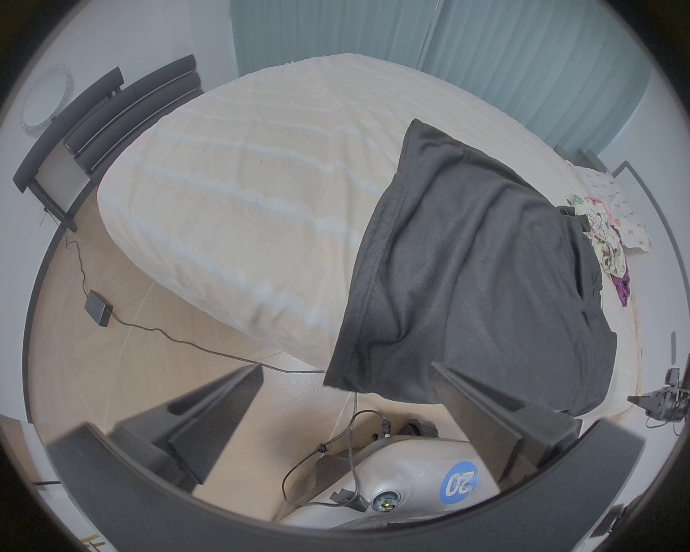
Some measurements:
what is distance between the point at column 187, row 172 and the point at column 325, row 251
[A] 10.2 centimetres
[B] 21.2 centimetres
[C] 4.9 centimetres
[B] 21.2 centimetres
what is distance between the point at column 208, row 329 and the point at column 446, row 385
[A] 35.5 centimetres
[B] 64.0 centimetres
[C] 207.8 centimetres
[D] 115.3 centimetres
[B] 64.0 centimetres
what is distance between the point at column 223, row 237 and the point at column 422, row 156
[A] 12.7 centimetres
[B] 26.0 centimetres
[B] 26.0 centimetres
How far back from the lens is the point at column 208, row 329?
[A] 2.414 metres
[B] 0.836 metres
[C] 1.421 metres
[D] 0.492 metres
[D] 0.492 metres
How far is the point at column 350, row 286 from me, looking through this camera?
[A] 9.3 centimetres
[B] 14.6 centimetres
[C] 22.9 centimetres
[B] 14.6 centimetres
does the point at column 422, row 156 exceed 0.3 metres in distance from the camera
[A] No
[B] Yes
[A] No
